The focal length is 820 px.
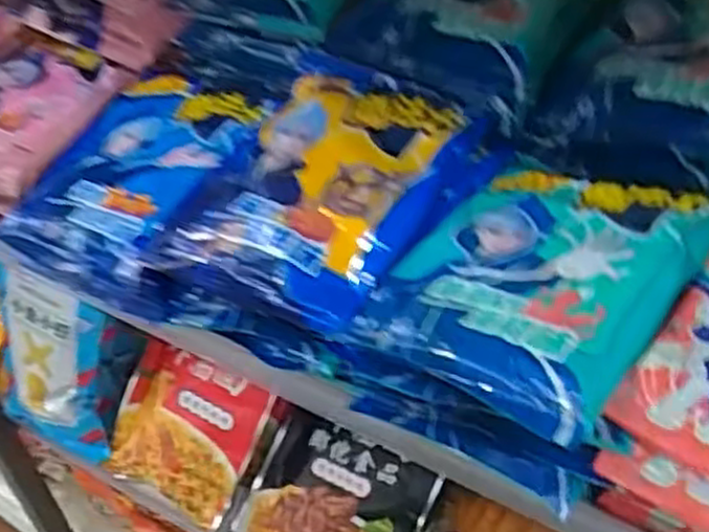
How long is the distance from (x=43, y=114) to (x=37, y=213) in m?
0.08

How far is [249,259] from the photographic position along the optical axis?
424mm

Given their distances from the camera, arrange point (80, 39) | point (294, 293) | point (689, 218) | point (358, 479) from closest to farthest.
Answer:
1. point (689, 218)
2. point (294, 293)
3. point (80, 39)
4. point (358, 479)

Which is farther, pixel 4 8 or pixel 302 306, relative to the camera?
pixel 4 8

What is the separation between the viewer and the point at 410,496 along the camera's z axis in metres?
0.69

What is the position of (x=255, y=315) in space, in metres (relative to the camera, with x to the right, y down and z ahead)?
(-0.053, 0.026, 0.431)

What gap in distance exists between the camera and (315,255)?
41.6 cm

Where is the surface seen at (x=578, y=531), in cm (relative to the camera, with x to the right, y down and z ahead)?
(11.5, 13.7, 42.2)

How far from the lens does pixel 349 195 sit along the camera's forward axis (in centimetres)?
43.0

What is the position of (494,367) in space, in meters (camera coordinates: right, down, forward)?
(0.057, 0.041, 0.334)

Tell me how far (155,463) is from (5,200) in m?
0.33

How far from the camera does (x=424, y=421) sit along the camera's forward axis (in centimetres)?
41.6

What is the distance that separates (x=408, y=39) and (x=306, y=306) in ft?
0.60

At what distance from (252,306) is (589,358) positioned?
0.18 metres

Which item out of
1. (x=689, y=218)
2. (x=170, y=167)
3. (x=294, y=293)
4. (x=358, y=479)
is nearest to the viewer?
(x=689, y=218)

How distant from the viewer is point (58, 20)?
59.8 centimetres

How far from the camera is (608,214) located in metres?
0.39

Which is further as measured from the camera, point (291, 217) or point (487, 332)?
point (291, 217)

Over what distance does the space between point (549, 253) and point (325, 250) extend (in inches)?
4.46

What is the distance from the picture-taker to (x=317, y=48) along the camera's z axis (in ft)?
1.68

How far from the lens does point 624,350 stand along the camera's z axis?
32.7cm

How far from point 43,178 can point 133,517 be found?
1.801 ft

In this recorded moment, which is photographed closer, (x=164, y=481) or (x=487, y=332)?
(x=487, y=332)
